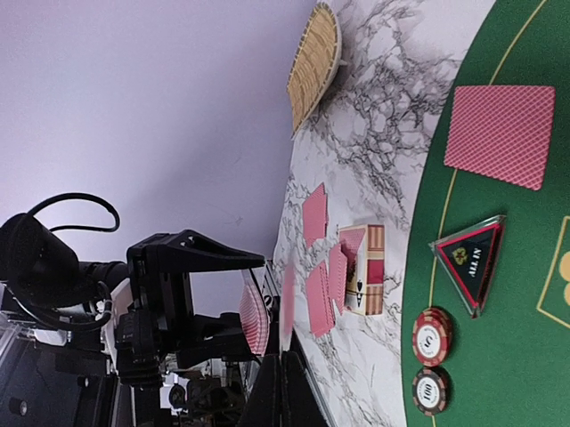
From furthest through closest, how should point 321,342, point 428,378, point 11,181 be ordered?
point 11,181 > point 321,342 > point 428,378

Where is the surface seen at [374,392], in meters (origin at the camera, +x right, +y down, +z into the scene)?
(0.101, 0.189, 0.272)

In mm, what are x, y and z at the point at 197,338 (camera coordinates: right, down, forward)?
(-69, 108, 241)

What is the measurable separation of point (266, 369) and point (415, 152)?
235 mm

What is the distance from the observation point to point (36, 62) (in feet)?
1.439

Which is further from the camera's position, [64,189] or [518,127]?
[64,189]

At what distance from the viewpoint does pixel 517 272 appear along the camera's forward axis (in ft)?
0.471

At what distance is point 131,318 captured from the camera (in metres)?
0.168

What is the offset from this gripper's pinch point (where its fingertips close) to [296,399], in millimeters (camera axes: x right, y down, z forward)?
(3, -5, -28)

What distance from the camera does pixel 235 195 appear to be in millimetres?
659

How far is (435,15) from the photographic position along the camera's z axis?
211 millimetres

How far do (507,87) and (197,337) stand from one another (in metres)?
0.304

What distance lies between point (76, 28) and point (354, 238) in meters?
0.630

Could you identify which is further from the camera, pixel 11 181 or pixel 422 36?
pixel 11 181

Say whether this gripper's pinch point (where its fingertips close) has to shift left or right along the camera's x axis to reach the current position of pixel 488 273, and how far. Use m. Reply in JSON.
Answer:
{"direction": "right", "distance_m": 0.135}

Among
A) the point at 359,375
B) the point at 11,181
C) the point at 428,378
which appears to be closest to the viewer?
the point at 428,378

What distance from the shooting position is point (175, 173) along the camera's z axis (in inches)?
24.04

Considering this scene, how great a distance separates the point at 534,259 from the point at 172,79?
60.5cm

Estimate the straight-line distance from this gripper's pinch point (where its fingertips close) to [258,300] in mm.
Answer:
115

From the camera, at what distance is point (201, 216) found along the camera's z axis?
66.1 centimetres

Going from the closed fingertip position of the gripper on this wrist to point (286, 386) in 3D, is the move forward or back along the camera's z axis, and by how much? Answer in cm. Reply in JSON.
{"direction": "back", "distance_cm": 2.1}

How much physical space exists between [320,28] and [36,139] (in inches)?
23.70

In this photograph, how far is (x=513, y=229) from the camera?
0.493ft

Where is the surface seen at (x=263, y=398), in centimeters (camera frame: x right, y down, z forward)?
(-0.4, 4.6, 6.6)

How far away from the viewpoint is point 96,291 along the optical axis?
22.0 cm

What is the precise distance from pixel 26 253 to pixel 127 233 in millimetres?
504

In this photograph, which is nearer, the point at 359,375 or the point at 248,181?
the point at 359,375
